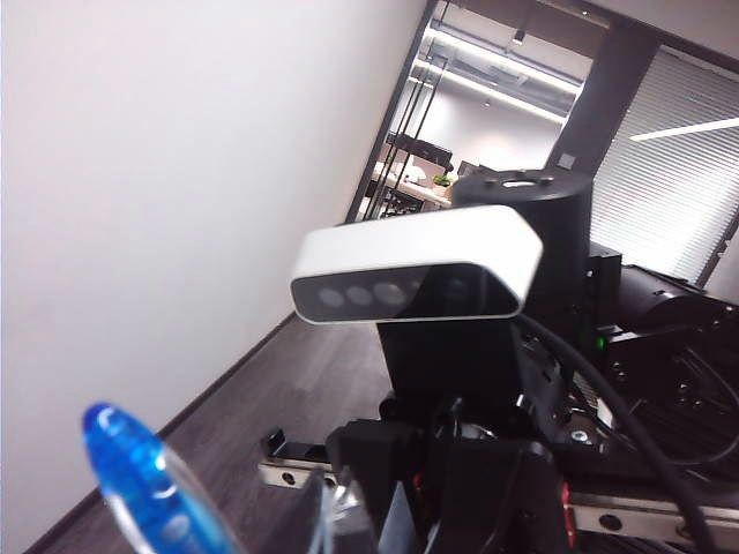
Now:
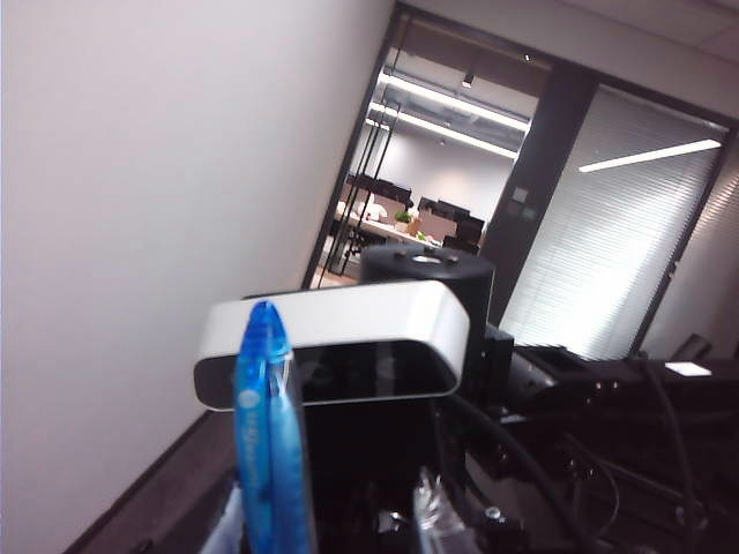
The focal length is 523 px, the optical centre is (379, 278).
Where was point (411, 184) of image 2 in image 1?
[452, 146]
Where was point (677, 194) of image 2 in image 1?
[734, 168]
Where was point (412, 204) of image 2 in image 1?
[452, 168]
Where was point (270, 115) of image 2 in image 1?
[311, 67]
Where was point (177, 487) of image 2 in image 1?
[207, 434]
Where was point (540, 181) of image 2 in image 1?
[589, 148]
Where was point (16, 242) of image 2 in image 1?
[53, 184]
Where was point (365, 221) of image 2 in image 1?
[403, 182]
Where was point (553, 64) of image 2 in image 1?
[612, 22]
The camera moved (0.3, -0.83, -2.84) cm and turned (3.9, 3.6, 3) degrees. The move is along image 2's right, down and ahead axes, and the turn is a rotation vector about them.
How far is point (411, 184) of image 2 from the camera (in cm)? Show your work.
Same point in image 1: (452, 146)
Lens distortion: small
Corrected for the turn = (452, 146) rotated by (-3.9, -3.6, -3) degrees = (412, 181)
Shift in y = 181 - 184 = -3 px, too small to triangulate
Depth by eye: about 344.4 cm
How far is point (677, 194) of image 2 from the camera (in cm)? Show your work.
Same point in image 1: (734, 168)
Lens distortion: small
Corrected for the turn = (734, 168) rotated by (-3.9, -3.6, -3) degrees = (679, 192)
Shift in x = 679 - 677 = 2 px, too small to triangulate
Depth by eye: about 284.3 cm
